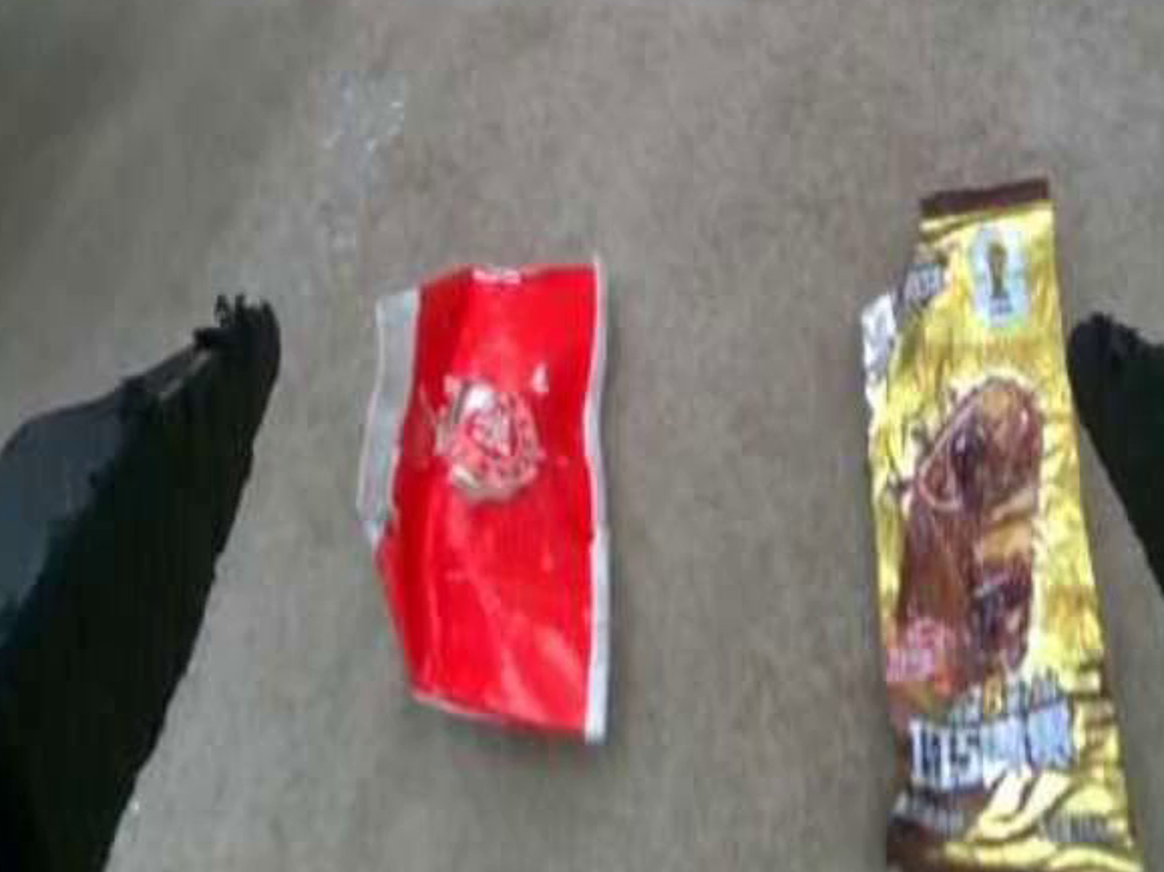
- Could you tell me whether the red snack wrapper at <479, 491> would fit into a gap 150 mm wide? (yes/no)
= yes
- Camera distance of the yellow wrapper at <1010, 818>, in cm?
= 30.2
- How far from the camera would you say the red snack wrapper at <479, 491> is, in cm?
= 36.4
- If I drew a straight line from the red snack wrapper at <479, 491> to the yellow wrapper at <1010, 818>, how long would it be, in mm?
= 195
